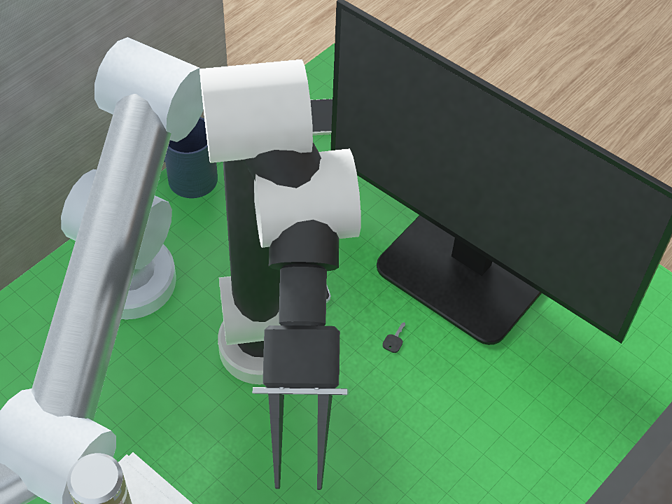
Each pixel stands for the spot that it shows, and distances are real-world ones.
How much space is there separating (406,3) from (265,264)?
2.024 m

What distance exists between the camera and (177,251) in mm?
1672

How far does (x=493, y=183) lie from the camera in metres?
1.473

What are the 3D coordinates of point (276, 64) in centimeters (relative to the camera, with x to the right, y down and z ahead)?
(-5.6, -17.8, 106.7)

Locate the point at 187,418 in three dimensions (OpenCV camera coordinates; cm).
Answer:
(-19.9, 22.3, 151.5)

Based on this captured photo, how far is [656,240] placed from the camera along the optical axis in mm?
1340

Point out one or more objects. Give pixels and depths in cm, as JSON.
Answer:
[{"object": "mug", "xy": [192, 166], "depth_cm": 166.9}, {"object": "key", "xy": [393, 341], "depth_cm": 159.0}]

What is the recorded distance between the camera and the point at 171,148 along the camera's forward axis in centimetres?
165.1

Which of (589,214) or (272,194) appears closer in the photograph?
(272,194)

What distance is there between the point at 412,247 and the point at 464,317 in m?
0.140

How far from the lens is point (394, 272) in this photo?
1650mm

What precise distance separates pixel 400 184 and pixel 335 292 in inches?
7.21

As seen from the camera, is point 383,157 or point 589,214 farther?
point 383,157

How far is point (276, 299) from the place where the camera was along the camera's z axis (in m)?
1.411

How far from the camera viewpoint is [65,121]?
198.6 cm

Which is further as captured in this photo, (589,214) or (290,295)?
(589,214)

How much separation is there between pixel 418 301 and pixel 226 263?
11.34 inches

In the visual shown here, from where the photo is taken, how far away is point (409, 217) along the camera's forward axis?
67.80 inches
